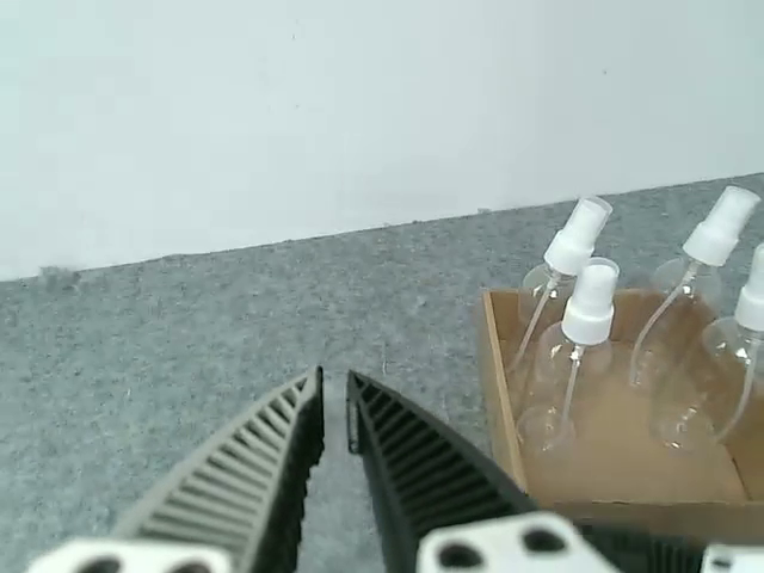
> Which of the two gets the smaller horizontal pixel coordinate, the bottle at column 688, row 279 or the white spray cap at column 571, row 247?
The white spray cap
> If I tell a helper to swap the white spray cap at column 571, row 247 with the bottle at column 688, row 279, in which direction would they carry the white spray cap at column 571, row 247 across the image, left or right?
Right
